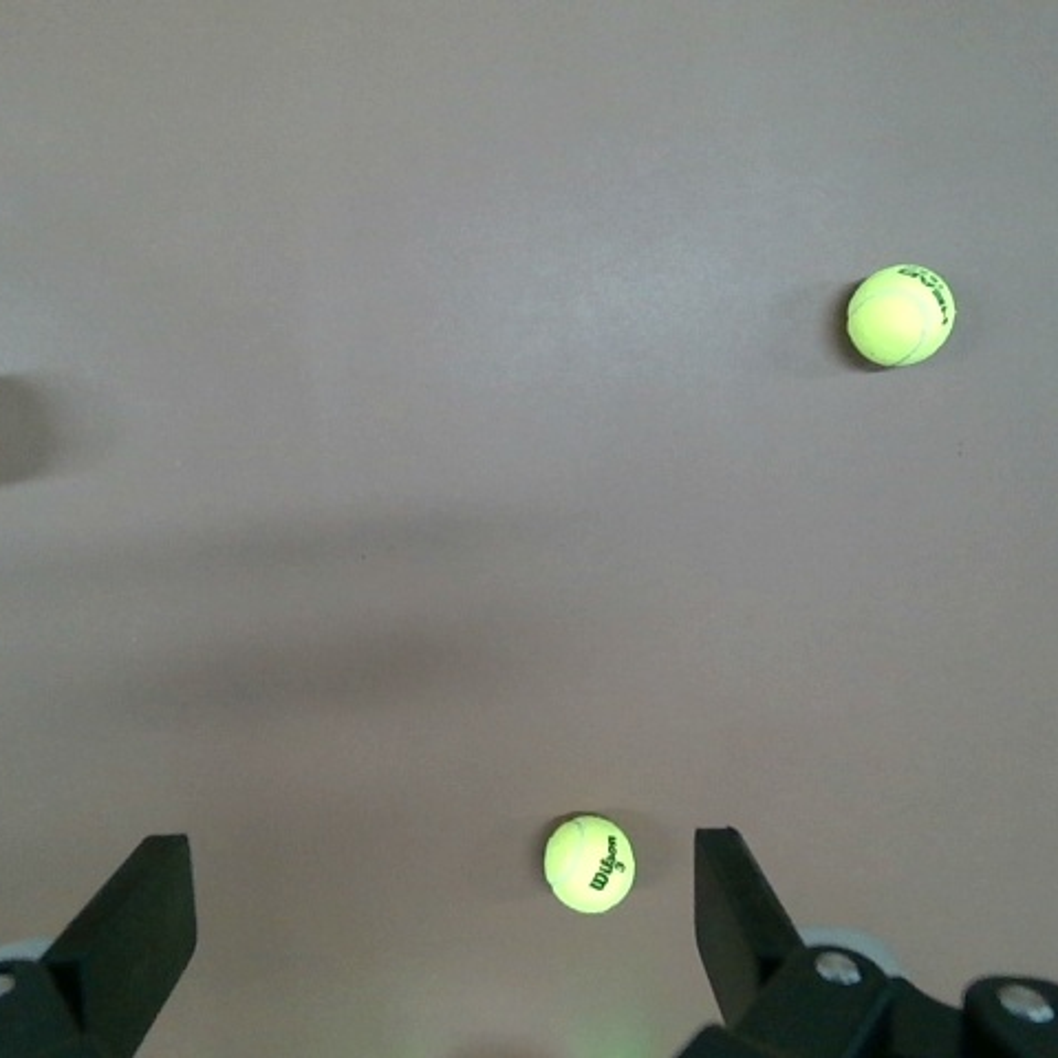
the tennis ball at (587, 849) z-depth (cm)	62.2
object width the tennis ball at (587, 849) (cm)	6.5
